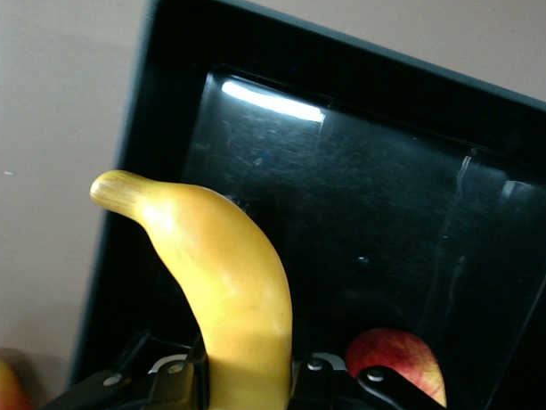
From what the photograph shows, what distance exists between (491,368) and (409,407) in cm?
26.0

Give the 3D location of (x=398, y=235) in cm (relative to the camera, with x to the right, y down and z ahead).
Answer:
(9.8, 2.4, 26.7)

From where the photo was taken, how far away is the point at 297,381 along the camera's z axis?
4.23 inches

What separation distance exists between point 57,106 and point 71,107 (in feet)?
0.033

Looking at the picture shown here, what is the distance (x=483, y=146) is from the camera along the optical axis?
254mm

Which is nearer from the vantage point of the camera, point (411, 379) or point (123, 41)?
point (411, 379)

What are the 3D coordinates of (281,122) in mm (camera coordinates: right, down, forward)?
(7, -60, 251)

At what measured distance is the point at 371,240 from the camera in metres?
0.268

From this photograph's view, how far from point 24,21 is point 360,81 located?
0.231 metres

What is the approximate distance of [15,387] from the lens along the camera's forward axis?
10.32 inches

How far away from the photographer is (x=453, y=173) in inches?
10.20

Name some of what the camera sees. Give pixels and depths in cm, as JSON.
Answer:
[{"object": "apple", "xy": [395, 357], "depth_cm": 22.6}, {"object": "banana", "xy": [230, 286], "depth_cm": 12.8}]

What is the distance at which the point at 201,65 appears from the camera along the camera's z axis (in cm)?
22.8

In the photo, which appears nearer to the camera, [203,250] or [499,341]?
[203,250]

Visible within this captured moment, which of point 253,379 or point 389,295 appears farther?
point 389,295

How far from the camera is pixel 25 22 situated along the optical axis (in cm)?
23.9

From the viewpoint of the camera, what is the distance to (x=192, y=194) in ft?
0.464

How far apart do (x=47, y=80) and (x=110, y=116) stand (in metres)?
0.049
